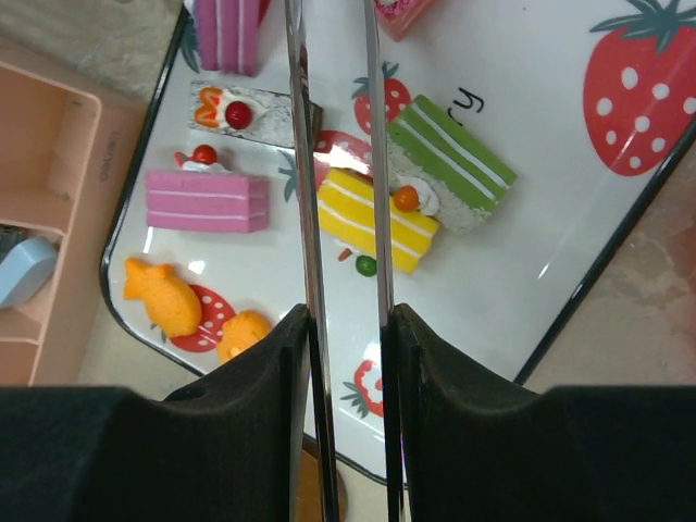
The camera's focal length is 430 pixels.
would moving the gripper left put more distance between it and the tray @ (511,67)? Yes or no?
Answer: Yes.
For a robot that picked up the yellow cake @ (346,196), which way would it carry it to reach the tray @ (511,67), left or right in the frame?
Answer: Right.
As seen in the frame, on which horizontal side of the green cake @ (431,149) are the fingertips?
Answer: Left.
